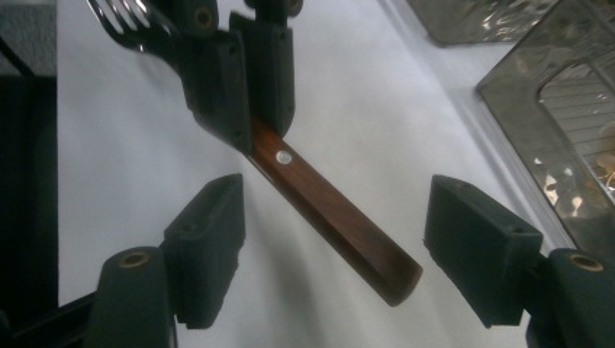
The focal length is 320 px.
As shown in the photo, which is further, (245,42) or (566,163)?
(566,163)

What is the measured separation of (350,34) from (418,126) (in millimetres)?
83

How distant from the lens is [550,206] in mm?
187

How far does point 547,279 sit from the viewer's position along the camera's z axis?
0.063m

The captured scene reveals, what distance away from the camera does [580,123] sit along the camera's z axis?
0.199 meters

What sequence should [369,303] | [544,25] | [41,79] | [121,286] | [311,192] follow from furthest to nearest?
[41,79]
[544,25]
[369,303]
[311,192]
[121,286]

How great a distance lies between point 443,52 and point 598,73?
0.332 feet

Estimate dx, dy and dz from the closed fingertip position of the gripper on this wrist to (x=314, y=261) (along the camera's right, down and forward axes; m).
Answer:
(-0.006, 0.032, 0.028)

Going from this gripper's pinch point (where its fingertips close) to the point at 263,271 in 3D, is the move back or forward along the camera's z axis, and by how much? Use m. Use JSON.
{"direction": "forward", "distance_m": 0.021}

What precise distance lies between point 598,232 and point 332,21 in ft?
0.667

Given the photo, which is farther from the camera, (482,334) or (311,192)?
(482,334)

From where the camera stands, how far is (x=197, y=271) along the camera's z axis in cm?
6.5

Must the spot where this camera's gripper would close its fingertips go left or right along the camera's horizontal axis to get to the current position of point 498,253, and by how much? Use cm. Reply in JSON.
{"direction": "right", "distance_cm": 3.4}

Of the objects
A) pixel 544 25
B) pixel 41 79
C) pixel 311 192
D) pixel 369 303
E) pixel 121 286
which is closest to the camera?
pixel 121 286

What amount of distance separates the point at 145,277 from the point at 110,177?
97 millimetres

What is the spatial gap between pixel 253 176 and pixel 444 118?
0.432ft

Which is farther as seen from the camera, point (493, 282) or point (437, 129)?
point (437, 129)

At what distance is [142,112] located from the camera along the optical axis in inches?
6.08

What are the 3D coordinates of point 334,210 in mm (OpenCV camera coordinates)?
(9, 12, 103)

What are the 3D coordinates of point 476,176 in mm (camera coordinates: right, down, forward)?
(101, 1, 188)

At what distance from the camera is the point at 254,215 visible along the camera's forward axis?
0.144 m

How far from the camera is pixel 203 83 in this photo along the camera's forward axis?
0.315 feet

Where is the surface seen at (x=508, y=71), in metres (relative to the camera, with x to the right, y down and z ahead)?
(0.127, -0.065, 0.198)

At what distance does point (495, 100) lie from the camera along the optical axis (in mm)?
209

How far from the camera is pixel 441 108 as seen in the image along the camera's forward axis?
0.209 m

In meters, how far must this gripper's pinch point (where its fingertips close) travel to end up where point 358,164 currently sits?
0.063
